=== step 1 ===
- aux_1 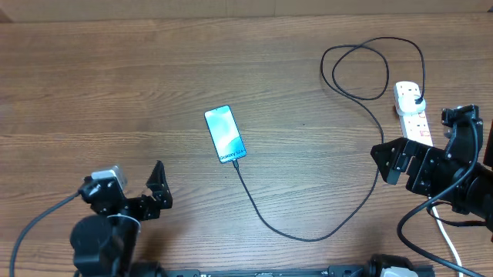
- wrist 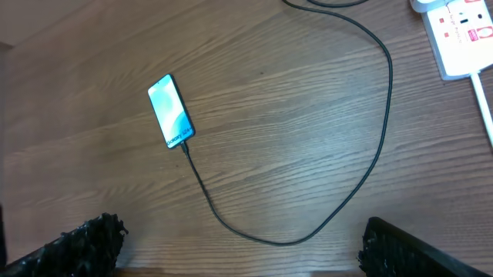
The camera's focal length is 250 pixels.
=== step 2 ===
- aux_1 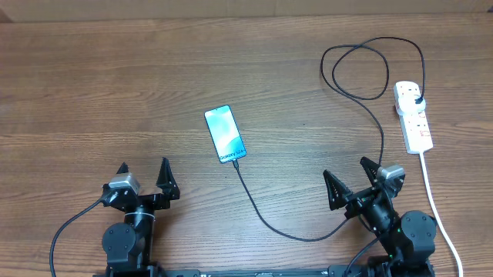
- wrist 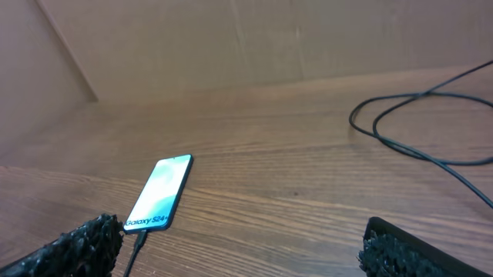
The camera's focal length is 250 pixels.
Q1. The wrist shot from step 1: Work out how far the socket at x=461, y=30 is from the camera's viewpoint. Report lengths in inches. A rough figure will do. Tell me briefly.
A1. Somewhere near 13 inches.

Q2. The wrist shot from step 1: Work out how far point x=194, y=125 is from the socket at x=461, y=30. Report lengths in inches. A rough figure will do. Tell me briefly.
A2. Best guess: 18 inches.

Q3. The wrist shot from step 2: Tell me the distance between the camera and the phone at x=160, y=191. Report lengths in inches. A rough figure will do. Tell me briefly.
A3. Looks like 16 inches.

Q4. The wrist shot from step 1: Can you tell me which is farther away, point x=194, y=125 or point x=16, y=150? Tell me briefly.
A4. That would be point x=16, y=150.

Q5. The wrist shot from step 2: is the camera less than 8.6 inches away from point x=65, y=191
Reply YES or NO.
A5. NO

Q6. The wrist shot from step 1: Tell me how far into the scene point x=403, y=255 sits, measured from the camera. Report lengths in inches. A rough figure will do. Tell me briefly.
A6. Estimated at 3 inches.

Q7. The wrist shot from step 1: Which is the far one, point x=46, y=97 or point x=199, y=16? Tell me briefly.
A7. Point x=46, y=97 is farther.

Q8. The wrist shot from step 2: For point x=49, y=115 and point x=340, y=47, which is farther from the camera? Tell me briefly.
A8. It's point x=49, y=115.

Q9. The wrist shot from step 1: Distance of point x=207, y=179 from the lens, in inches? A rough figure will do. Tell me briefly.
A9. It's about 20 inches away.

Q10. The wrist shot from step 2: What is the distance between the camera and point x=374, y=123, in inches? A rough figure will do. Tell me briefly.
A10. Approximately 16 inches.

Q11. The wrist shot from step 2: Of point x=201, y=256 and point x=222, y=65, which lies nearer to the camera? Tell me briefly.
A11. Should be point x=201, y=256.

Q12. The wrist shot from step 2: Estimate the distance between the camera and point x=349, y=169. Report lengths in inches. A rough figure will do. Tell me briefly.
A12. Approximately 14 inches.

